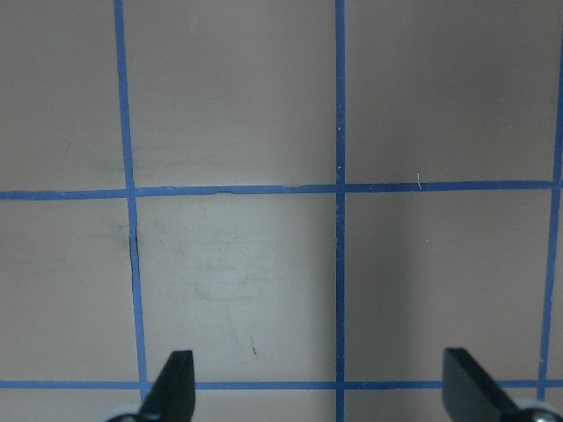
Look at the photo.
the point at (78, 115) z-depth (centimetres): 46.0
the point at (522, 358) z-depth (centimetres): 48.1
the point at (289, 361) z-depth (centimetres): 49.1
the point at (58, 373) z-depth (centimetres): 50.2
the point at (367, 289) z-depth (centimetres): 47.6
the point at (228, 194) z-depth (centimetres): 46.6
